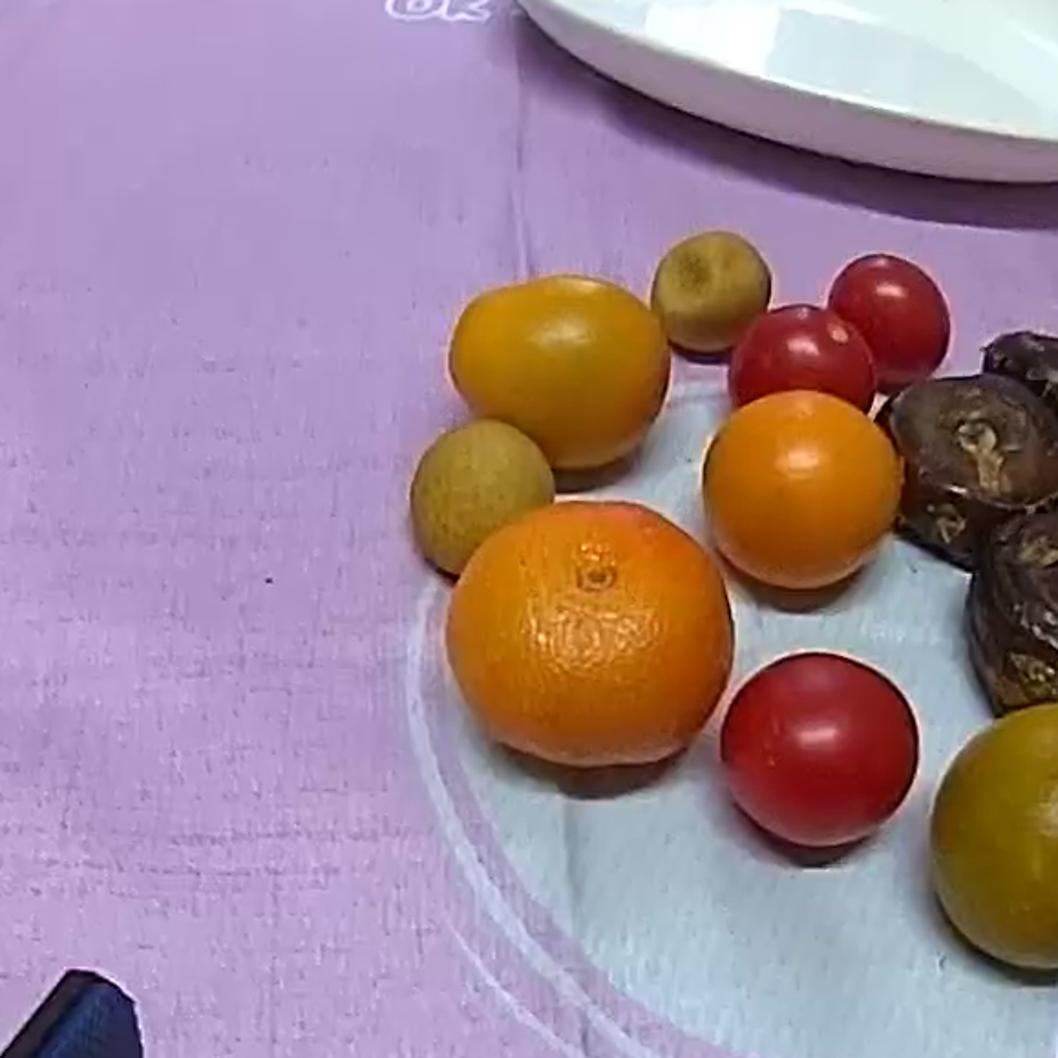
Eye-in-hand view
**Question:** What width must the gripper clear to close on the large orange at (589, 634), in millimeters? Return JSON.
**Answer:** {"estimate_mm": 42}

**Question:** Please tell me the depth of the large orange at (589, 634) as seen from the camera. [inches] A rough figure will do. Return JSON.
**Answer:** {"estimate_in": 6}

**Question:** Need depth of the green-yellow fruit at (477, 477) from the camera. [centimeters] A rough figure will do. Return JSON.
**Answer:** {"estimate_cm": 19}

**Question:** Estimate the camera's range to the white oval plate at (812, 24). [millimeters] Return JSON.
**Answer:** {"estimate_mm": 378}

